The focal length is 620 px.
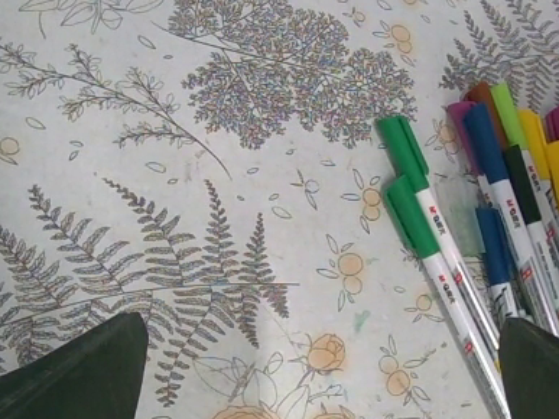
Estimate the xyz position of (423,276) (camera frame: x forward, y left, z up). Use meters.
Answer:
(0.305, -0.073, -0.034)

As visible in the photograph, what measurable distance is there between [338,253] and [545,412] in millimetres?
184

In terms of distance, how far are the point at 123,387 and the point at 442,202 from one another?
220mm

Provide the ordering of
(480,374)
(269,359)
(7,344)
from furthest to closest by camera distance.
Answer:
(480,374), (269,359), (7,344)

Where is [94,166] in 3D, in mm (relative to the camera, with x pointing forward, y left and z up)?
(273, 78, 17)

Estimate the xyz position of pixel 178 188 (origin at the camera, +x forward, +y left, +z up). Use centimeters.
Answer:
(28.1, 4.4, 0.9)

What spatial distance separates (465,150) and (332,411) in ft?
0.51

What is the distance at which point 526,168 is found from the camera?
0.33 m

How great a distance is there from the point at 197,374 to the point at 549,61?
274mm

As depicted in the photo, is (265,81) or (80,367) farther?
(265,81)

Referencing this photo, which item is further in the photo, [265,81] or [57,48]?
[265,81]

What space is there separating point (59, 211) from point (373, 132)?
15.3cm

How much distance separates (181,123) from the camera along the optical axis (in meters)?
0.29

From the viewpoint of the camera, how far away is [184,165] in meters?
0.28

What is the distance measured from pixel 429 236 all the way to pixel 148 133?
0.14 metres

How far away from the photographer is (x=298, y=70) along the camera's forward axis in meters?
0.31

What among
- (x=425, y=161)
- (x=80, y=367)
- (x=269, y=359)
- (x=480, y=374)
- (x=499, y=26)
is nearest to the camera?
(x=80, y=367)

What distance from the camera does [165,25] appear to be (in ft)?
0.98

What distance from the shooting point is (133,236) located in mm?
270

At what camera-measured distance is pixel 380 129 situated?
12.46 inches

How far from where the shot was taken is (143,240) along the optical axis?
0.27 metres

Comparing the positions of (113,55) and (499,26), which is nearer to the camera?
(113,55)

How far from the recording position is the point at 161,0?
30.1 centimetres
